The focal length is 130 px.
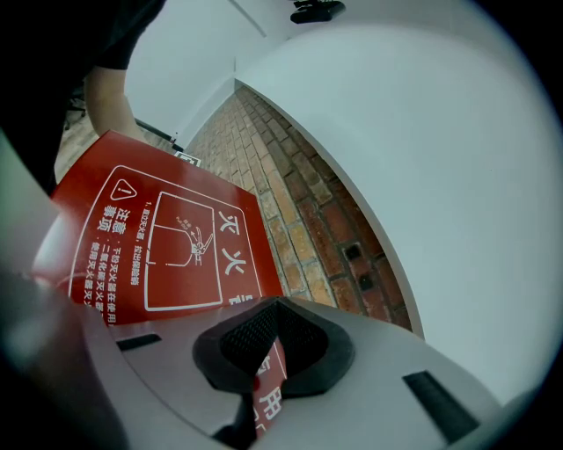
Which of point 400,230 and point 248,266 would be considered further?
point 400,230

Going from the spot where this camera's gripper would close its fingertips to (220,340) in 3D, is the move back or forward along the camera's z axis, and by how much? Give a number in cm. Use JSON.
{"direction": "back", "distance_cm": 5.5}

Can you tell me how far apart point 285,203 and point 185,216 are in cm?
36.8

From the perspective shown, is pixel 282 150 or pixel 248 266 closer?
pixel 248 266

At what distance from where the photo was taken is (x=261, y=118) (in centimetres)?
64.8

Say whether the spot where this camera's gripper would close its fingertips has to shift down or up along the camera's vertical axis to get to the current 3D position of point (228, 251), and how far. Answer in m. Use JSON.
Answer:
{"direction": "up", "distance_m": 0.037}

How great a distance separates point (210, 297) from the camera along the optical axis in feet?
0.259

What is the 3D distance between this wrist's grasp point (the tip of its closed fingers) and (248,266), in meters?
0.031

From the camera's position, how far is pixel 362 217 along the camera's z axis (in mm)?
300

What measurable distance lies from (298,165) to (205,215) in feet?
1.383

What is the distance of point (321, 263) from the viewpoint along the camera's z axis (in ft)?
1.106

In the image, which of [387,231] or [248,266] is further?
[387,231]

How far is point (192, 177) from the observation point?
0.111 metres

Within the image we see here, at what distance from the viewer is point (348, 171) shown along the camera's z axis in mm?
201

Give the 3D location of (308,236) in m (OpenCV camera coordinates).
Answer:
(0.085, 0.012, 0.371)

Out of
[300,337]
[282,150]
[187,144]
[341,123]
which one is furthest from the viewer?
[187,144]

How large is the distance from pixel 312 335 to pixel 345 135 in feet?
1.028

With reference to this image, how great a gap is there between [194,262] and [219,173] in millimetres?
824

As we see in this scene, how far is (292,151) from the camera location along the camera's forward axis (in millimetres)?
466

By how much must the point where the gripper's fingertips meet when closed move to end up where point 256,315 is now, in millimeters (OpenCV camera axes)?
(-7, 2, -27)

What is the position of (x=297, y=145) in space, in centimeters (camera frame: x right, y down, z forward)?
(7.6, -33.8, 45.8)

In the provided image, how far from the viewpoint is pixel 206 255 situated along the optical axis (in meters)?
0.090

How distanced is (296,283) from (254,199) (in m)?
0.276

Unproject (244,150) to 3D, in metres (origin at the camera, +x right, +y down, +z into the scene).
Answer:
(-0.187, -0.451, 0.651)

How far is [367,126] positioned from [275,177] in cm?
34.6

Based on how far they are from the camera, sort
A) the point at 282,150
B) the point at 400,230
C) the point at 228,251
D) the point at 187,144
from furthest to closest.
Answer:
the point at 187,144 > the point at 282,150 > the point at 400,230 > the point at 228,251

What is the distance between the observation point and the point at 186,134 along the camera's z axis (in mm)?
1606
